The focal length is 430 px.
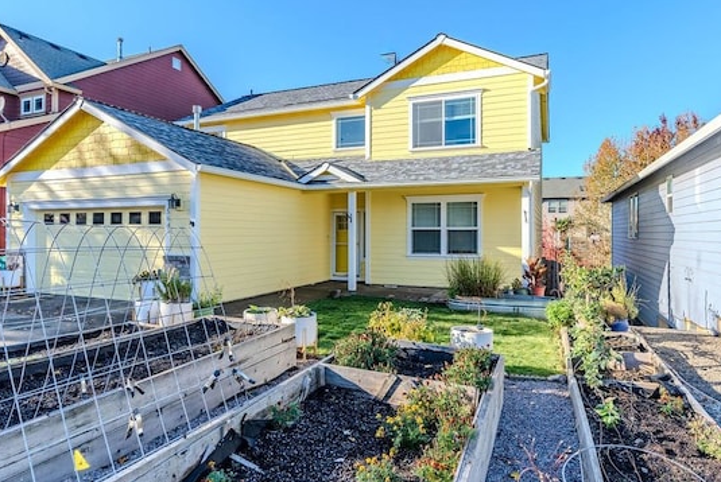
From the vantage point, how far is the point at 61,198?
10.1 metres

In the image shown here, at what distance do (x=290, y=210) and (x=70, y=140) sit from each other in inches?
211

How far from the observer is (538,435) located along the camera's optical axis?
3712 millimetres

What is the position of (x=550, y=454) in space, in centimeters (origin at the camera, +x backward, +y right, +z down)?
(-338, 146, 164)

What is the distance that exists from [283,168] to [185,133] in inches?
108

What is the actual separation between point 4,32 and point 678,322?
2313cm

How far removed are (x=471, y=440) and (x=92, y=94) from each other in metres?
18.1

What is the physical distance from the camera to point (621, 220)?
47.2 feet

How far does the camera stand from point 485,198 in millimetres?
10860

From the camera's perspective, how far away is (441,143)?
11.3 metres

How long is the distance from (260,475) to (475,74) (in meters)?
10.5

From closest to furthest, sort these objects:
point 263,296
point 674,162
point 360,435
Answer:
point 360,435, point 674,162, point 263,296

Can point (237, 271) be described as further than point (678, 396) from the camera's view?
Yes

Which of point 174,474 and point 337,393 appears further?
point 337,393

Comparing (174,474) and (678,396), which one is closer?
(174,474)

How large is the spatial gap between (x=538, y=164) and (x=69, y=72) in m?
17.2

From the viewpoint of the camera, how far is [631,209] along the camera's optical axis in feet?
41.8

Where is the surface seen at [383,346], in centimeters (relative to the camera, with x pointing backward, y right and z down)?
(-466, 24, 114)

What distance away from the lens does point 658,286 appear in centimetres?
977

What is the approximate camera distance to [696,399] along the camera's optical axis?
160 inches

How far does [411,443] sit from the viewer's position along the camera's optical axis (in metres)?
3.14

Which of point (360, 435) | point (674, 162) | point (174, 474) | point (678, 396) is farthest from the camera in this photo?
point (674, 162)

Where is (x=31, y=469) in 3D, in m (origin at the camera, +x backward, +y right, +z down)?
(-2.34, -1.80, 1.25)
